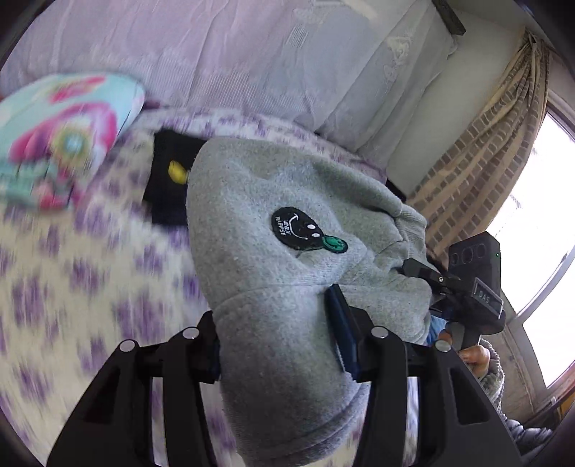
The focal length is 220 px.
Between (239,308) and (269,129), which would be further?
(269,129)

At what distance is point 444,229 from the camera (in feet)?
2.494

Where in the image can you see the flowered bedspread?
[72, 287]

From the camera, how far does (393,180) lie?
0.948 meters

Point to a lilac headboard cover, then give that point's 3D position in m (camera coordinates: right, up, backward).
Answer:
(251,57), at (-0.090, 0.495, -0.458)

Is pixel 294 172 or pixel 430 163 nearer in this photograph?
pixel 294 172

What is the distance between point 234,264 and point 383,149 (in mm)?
1027

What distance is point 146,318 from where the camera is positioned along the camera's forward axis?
0.209 meters

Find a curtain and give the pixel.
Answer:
(484, 151)

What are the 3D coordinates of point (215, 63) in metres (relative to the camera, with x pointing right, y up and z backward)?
(-0.187, 0.469, -0.439)

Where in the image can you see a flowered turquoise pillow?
(61,144)

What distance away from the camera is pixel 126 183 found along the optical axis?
1.066ft

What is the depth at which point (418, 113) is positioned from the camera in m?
0.809

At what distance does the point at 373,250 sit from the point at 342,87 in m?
0.670

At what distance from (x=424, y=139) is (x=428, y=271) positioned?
37.26 inches

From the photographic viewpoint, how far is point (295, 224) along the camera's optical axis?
0.457 ft

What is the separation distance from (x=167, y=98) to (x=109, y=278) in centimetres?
52.3

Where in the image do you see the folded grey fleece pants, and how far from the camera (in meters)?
[266,258], 0.109 meters

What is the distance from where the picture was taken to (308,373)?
0.263ft

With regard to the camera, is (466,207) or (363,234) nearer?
(363,234)

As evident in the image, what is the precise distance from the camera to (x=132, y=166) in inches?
14.13

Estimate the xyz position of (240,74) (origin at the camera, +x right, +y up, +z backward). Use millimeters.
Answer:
(-122, 453, -488)
